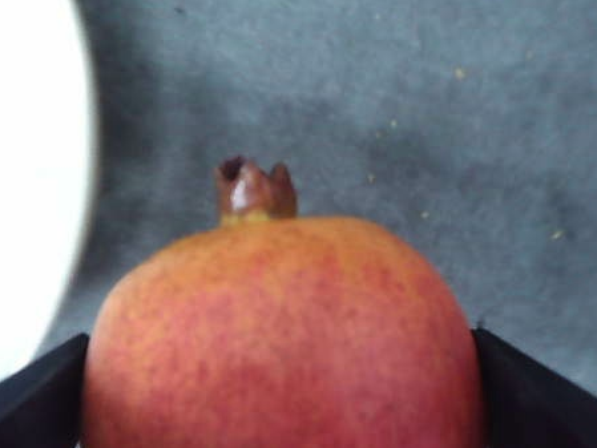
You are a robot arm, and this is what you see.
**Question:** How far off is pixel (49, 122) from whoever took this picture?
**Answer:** From where the picture was taken, pixel (49, 122) is about 157 millimeters away.

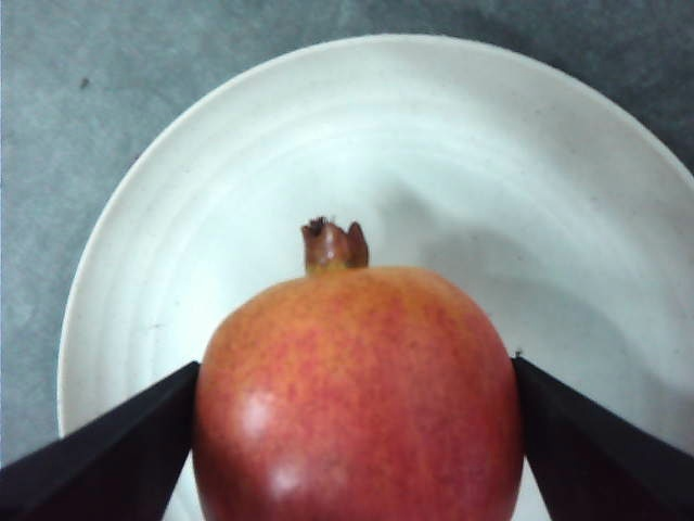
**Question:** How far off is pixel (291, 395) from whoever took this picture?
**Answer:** From where the picture was taken, pixel (291, 395) is about 85 millimeters away.

